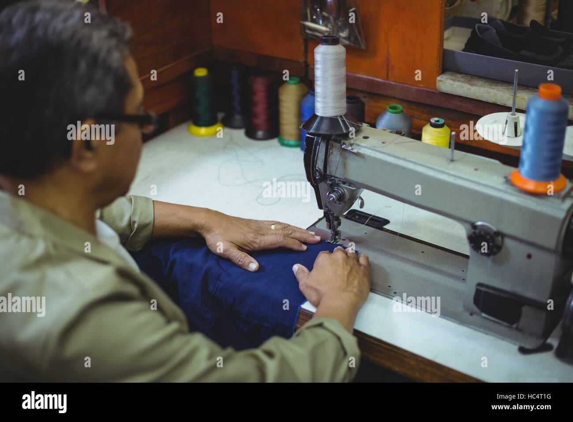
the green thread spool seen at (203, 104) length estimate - 0.6 feet
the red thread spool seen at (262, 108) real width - 0.2 feet
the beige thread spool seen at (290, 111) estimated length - 0.6 feet
